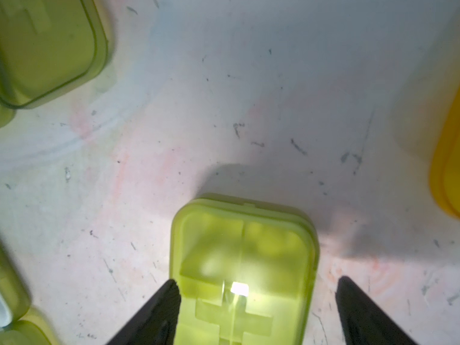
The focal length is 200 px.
**Question:** Compute the displacement from the fingertips to the yellow-green lid at pixel (245, 255) in the end-effector frame. Measure in cm.
**Answer:** Left by 0.4 cm, then up by 1.1 cm, then forward by 0.7 cm

